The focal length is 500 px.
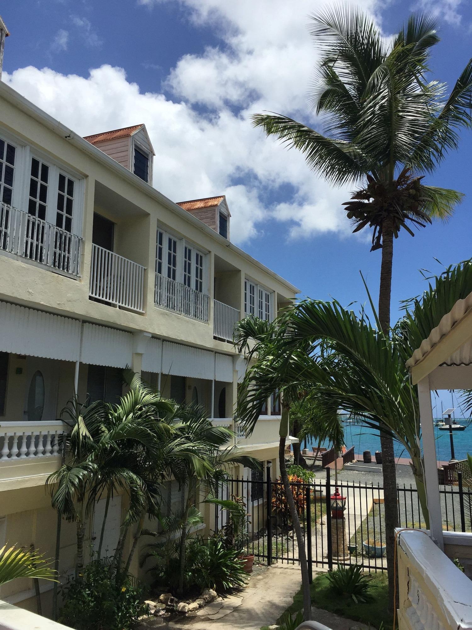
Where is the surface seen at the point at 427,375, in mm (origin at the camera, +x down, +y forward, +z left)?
(448, 3758, -1433)

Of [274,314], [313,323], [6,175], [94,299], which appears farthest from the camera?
[274,314]

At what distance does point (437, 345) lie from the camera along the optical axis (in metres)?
3.24

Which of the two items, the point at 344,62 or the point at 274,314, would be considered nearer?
the point at 344,62

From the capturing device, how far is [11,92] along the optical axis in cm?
769

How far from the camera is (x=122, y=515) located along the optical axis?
10367mm

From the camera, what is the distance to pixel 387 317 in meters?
10.2

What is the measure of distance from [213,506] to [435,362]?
11.7 m

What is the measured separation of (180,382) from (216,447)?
4.43 m

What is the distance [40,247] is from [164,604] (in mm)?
7014

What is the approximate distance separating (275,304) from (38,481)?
1236cm

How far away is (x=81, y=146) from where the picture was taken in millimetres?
9203

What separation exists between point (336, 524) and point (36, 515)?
25.9 ft

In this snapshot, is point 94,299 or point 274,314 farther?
point 274,314

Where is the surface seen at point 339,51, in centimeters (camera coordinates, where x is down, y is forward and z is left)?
(-577, 1105, -226)

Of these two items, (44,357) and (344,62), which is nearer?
(44,357)

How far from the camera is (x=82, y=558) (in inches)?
313

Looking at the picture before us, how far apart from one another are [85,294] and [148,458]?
3105 millimetres

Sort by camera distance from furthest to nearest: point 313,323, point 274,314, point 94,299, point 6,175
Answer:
point 274,314
point 94,299
point 6,175
point 313,323

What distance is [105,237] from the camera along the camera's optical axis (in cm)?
1177

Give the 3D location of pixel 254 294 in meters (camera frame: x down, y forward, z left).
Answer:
(-0.71, 17.45, -0.64)

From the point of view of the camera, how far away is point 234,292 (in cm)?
1630

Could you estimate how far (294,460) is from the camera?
84.9 feet
